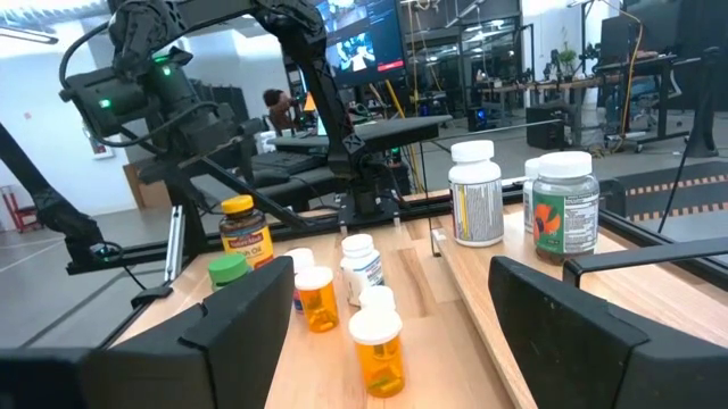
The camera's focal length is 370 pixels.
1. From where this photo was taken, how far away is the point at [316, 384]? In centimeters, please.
35.2 centimetres.
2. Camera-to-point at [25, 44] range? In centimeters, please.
410.5 centimetres.
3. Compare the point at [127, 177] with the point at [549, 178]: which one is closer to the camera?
The point at [549, 178].
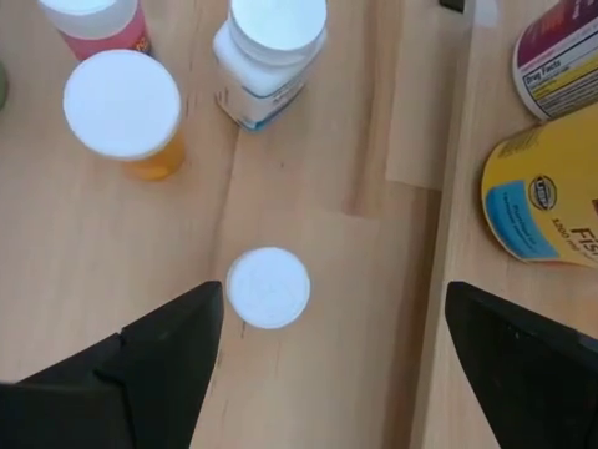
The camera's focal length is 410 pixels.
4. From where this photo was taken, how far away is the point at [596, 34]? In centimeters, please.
17.1 centimetres.
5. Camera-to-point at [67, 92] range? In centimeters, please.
15.8 centimetres.
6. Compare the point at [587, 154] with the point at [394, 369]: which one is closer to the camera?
The point at [587, 154].
